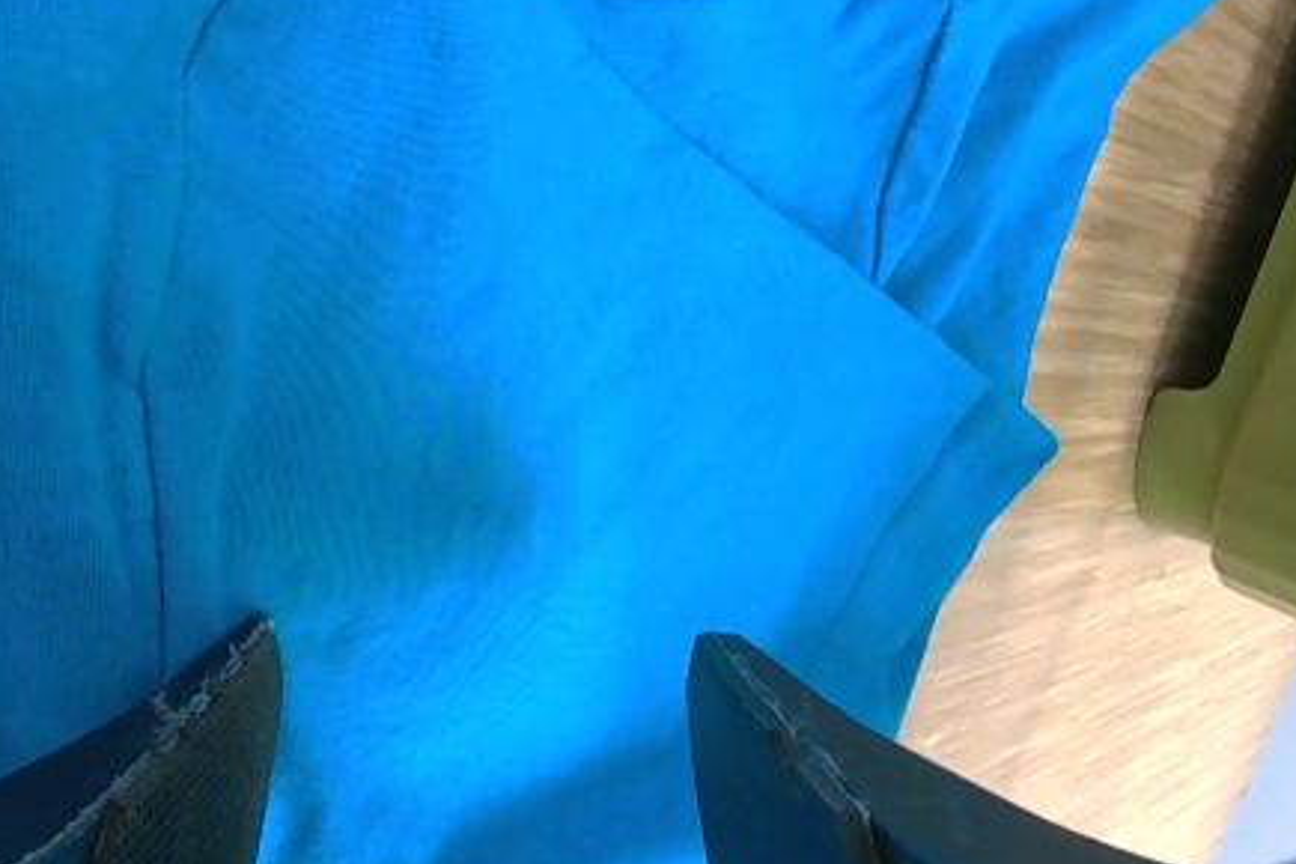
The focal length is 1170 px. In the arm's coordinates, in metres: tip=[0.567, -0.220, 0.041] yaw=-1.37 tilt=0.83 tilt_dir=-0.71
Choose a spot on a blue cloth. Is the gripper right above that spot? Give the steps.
Blue cloth: pixel (469, 224)
Spot straight below the gripper: (420, 600)
Gap right in the image ~ 0.007 m
Gap up in the image ~ 0.051 m
Image right, in the arm's axes = (cos(yaw), sin(yaw)) = (cos(-1.37), sin(-1.37)) = (0.199, -0.980)
Image up, in the arm's axes = (-sin(yaw), cos(yaw)) = (0.980, 0.199)
Move = gap right * image right + gap up * image up = 0.007 * (0.199, -0.980) + 0.051 * (0.980, 0.199) = (0.051, 0.003) m
Goal = tip + move = (0.567, -0.220) + (0.051, 0.003) = (0.618, -0.217) m
Length of the move = sqrt(0.051**2 + 0.003**2) = 0.051 m
Lined up (within 0.02 m)? 0.051 >= 0.02, so no
